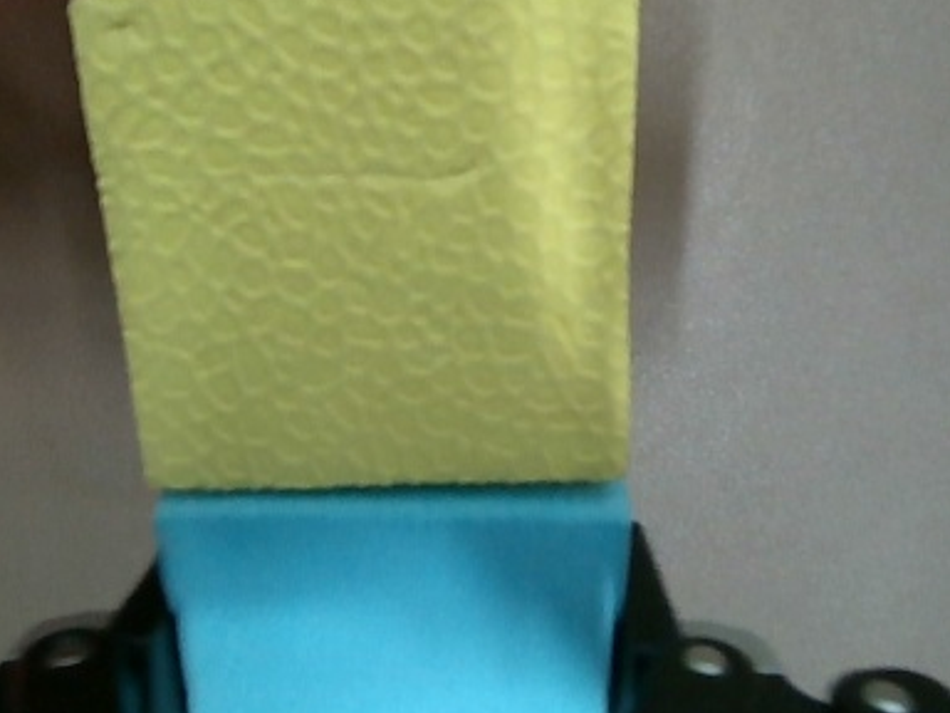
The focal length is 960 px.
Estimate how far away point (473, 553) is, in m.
0.121
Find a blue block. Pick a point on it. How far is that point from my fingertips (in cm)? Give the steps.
Where the fingertips would meet: at (412, 596), depth ≈ 16.4 cm
Blue block: at (394, 644), depth ≈ 12.6 cm
Ahead = object depth − fingertip depth = 12.6 − 16.4 = -3.8 cm
Right of the fingertips ≈ 0.0 cm
Down from the fingertips ≈ -0.8 cm
Straight-line distance = √(ahead² + right² + down²) = √((-3.8)² + 0.0² + (-0.8)²) = 3.9 cm
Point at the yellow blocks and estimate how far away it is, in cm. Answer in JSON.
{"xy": [355, 226], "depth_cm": 10.7}
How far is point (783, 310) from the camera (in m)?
0.172
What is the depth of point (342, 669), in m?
0.128
